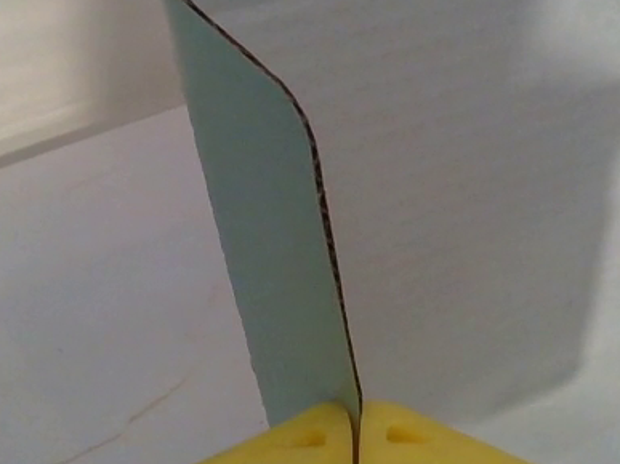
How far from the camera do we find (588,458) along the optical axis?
0.546 ft

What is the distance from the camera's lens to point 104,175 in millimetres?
420

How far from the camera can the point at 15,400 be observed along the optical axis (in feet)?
0.883

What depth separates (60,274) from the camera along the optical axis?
0.338 meters

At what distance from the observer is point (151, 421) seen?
24.6cm

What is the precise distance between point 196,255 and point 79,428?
0.347ft

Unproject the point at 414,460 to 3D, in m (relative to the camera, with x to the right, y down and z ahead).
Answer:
(0.012, 0.027, 0.074)

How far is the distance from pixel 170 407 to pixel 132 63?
12.91 inches

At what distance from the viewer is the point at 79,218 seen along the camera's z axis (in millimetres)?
382

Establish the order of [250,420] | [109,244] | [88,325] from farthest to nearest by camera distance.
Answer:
[109,244], [88,325], [250,420]

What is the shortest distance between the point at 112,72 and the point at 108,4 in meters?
0.052

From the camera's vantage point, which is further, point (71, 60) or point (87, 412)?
point (71, 60)

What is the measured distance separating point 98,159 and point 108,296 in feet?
0.520

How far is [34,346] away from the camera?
0.295 meters

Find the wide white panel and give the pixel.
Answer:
[539, 124]

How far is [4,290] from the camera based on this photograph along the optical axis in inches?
13.20

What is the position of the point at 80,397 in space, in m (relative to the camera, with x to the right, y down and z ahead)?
(-0.092, 0.067, 0.263)
